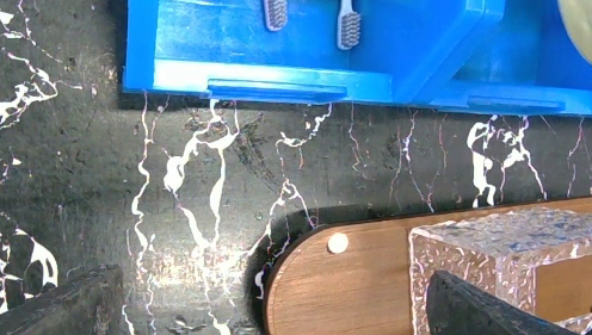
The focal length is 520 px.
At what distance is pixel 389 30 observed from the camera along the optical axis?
0.292 meters

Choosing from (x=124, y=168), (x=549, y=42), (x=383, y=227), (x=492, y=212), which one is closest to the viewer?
(x=124, y=168)

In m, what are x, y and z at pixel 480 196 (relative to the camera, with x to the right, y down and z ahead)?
(0.136, 0.022, 0.383)

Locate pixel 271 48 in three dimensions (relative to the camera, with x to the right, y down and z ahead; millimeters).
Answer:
(-15, -71, 318)

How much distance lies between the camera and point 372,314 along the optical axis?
1.064 feet

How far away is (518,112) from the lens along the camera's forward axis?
0.342 metres

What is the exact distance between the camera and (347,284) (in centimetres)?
31.7

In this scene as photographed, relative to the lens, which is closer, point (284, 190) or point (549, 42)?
point (284, 190)

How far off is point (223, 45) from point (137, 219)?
11.4 cm

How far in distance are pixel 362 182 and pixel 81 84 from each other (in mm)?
183

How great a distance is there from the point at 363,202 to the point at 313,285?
72 mm

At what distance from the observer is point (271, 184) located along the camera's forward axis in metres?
0.326

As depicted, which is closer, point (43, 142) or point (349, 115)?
point (43, 142)

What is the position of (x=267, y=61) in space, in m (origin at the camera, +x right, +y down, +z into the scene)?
(-0.017, -0.063, 0.317)

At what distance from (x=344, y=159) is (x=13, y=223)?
0.201m

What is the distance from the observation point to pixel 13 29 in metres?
0.272

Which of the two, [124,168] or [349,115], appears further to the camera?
[349,115]

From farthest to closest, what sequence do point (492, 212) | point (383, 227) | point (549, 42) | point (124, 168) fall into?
point (549, 42), point (492, 212), point (383, 227), point (124, 168)

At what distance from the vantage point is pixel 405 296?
0.332 metres

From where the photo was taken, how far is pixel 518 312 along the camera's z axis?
0.105m

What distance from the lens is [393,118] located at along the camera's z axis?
0.354m

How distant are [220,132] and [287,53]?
63 mm

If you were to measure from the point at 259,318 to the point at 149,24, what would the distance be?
0.197 m
